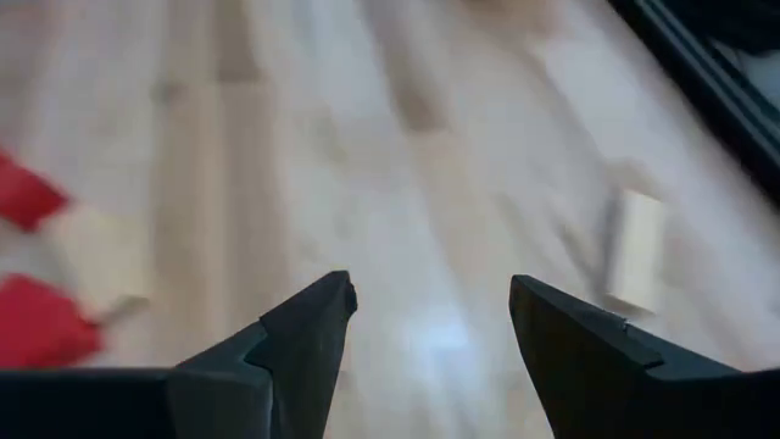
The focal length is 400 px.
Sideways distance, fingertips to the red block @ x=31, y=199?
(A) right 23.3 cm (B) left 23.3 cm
(B)
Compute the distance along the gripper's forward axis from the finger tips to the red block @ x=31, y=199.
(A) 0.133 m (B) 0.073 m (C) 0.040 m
(A)
